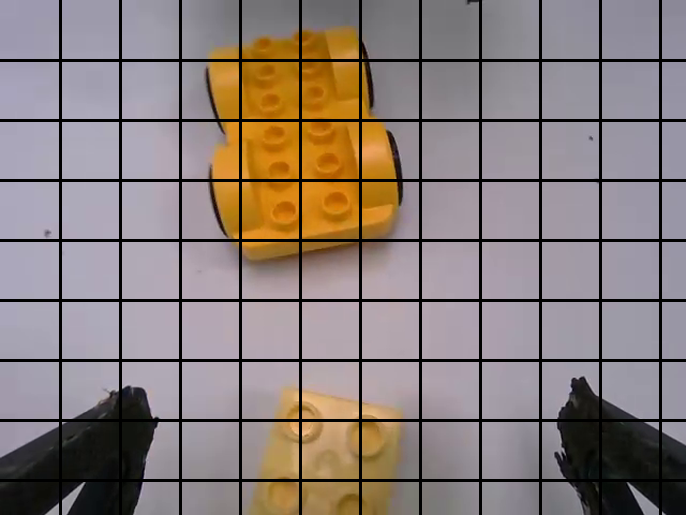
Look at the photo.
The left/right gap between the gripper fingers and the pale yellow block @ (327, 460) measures 0.7cm left.
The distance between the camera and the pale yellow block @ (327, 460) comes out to 10.1cm.
